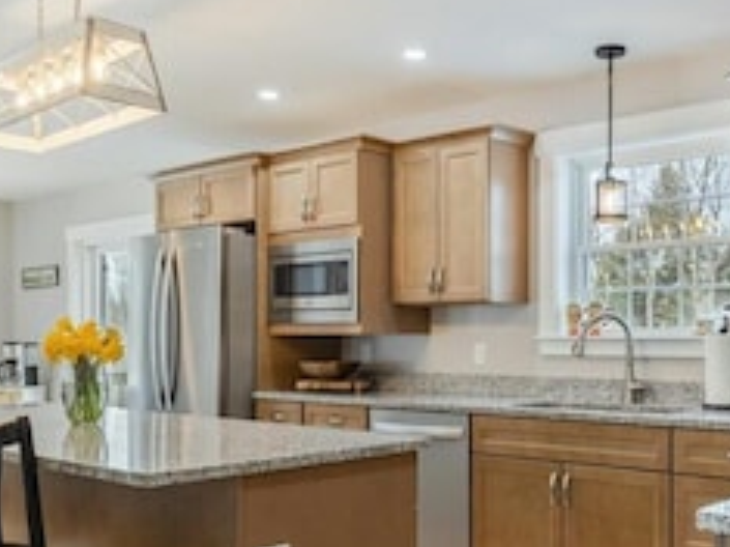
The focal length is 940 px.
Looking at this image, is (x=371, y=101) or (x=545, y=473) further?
(x=371, y=101)

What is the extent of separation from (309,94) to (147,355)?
1.79 metres

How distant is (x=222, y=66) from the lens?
4558 mm

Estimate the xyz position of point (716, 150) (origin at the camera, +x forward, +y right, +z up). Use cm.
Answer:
(411, 156, 54)

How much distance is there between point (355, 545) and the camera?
8.07ft

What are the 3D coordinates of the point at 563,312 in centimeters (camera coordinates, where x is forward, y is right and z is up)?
(451, 98, -20)

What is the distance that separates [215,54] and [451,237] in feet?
4.51

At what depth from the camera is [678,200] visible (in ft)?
13.9

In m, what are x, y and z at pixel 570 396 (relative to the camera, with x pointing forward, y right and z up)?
(4.39, 0.99, -0.59)

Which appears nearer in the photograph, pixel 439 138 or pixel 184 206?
pixel 439 138

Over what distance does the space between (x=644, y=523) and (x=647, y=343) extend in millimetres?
1010

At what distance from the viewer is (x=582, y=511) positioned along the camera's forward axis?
3611mm

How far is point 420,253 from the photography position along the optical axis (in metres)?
4.80

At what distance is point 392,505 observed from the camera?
2.56m

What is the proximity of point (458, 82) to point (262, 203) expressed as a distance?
1.38 metres

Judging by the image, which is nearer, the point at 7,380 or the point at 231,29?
the point at 231,29

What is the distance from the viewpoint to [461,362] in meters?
4.94

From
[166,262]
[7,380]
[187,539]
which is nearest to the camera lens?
[187,539]

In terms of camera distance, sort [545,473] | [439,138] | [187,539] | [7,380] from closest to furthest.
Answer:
1. [187,539]
2. [545,473]
3. [439,138]
4. [7,380]

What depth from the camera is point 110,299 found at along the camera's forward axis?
25.5 feet

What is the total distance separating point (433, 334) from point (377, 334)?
311 millimetres

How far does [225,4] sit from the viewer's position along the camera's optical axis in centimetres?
373

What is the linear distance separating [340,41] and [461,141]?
833mm
